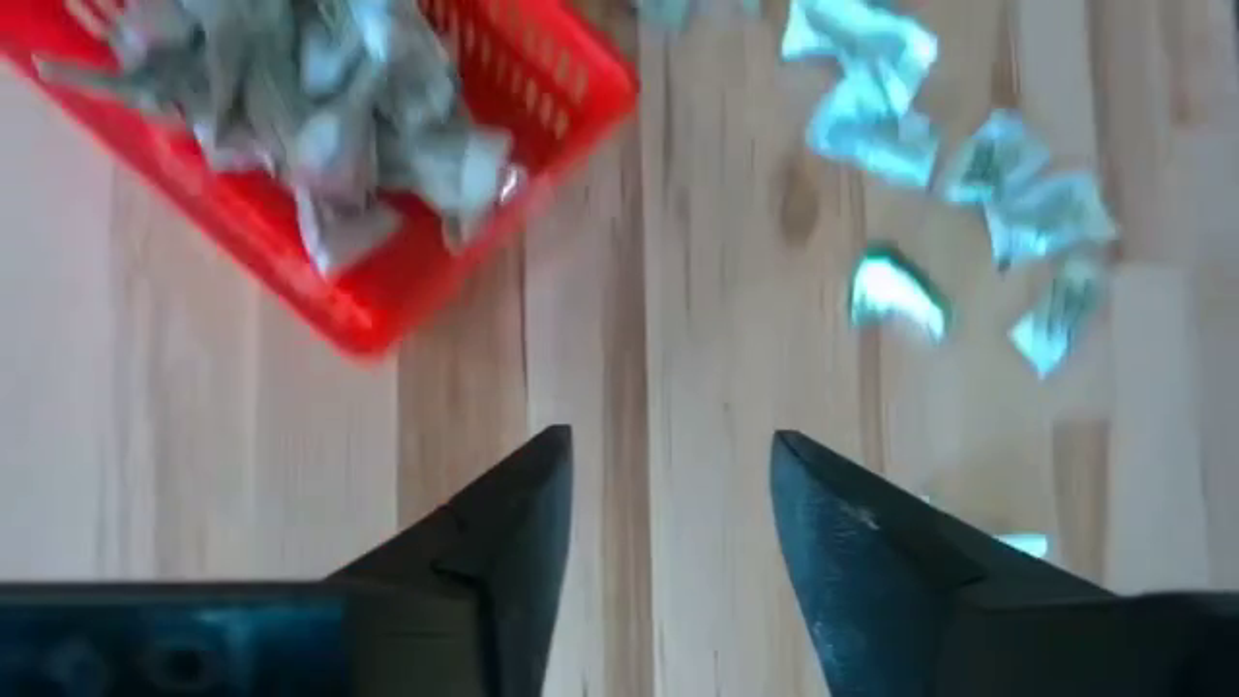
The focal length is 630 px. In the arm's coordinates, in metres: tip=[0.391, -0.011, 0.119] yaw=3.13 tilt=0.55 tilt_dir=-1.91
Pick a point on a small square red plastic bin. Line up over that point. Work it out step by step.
Small square red plastic bin: pixel (548, 80)
Going straight down, the gripper lands at: (588, 462)
Gap right in the image ≈ -0.020 m
Gap up in the image ≈ 0.122 m
Image right, in the arm's axes = (cos(yaw), sin(yaw)) = (cos(3.13), sin(3.13)) = (-1.000, 0.012)
Image up, in the arm's axes = (-sin(yaw), cos(yaw)) = (-0.012, -1.000)
Move = gap right × image right + gap up × image up = -0.020 × (-1.000, 0.012) + 0.122 × (-0.012, -1.000) = (0.019, -0.122) m
Target = tip + move = (0.391, -0.011) + (0.019, -0.122) = (0.410, -0.133) m
Distance to move = √(0.019² + (-0.122)²) = 0.123 m
Lined up before the move (within 0.02 m)? 0.123 ≥ 0.02, so no
